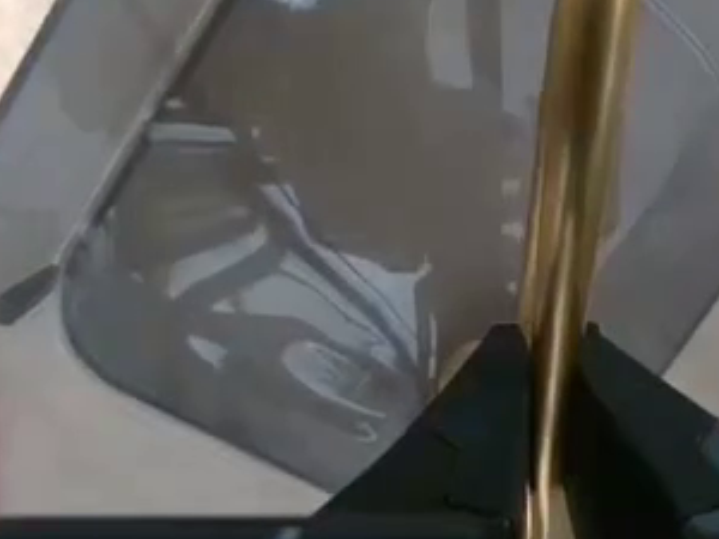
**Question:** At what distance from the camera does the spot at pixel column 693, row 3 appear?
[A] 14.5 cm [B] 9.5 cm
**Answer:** A

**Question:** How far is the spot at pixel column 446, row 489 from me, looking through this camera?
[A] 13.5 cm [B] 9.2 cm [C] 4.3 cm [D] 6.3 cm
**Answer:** D

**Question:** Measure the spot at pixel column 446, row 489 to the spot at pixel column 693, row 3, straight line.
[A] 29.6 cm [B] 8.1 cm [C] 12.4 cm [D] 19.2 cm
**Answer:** C

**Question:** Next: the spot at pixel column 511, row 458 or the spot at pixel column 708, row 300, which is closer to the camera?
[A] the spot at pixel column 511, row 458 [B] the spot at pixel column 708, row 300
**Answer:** A

